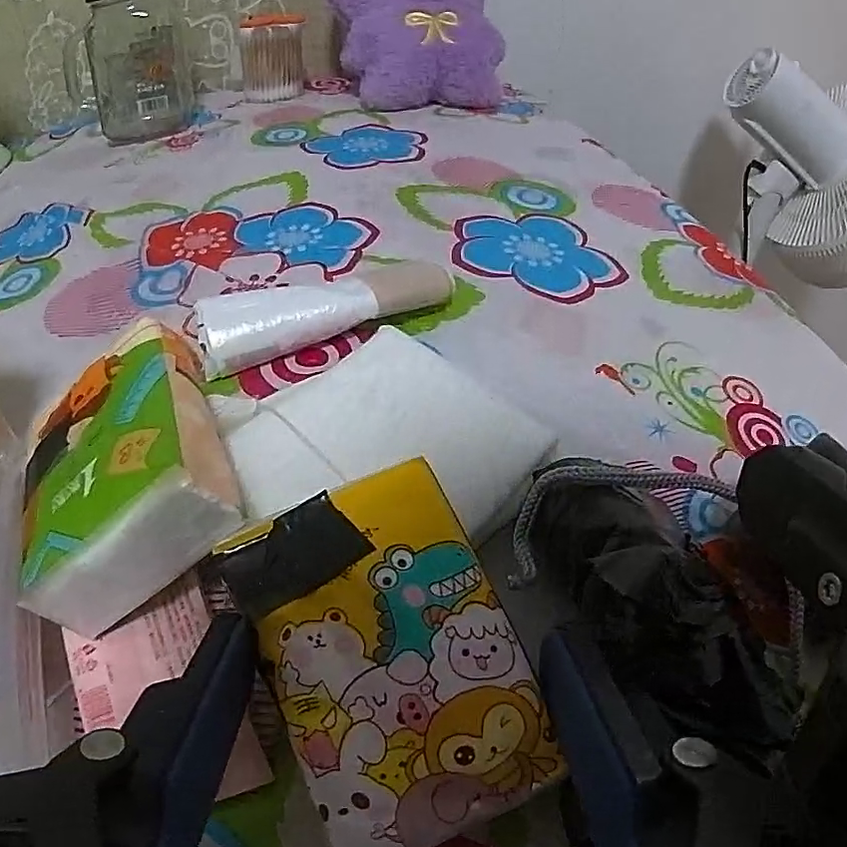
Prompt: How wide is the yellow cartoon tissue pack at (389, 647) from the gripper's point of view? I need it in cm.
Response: 4.6 centimetres

